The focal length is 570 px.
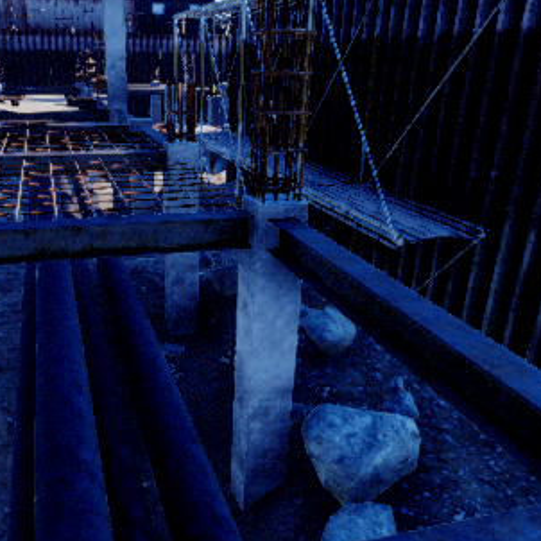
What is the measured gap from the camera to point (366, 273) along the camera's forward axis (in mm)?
5006

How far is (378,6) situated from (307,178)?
3.66 meters

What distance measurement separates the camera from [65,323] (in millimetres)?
8256

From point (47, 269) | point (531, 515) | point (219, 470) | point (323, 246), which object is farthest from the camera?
point (47, 269)

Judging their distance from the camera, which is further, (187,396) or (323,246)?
(187,396)

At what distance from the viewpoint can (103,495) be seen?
5.19m

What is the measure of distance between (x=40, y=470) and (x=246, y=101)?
16.2m

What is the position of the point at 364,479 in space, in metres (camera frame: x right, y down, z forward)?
(1.11, 2.55, 7.02)

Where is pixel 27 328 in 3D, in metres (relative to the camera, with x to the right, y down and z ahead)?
(-4.25, 1.02, 9.53)

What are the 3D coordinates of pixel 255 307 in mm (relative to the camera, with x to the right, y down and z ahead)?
(-219, 454, 6920)

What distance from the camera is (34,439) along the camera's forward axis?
6013 millimetres

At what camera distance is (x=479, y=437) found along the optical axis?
8457 mm

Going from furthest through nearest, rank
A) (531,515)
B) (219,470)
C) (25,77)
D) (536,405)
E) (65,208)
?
(25,77) > (65,208) > (219,470) > (536,405) > (531,515)

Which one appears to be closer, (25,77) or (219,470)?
(219,470)

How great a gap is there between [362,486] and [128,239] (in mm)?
4113

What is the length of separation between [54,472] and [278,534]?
3242 mm

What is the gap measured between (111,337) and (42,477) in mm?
6758

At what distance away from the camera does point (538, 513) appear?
7.82ft

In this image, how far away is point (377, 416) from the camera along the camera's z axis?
296 inches

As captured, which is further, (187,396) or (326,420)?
(187,396)

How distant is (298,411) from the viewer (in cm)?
934

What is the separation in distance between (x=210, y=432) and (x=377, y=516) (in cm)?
436

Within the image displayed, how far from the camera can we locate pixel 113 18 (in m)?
18.8
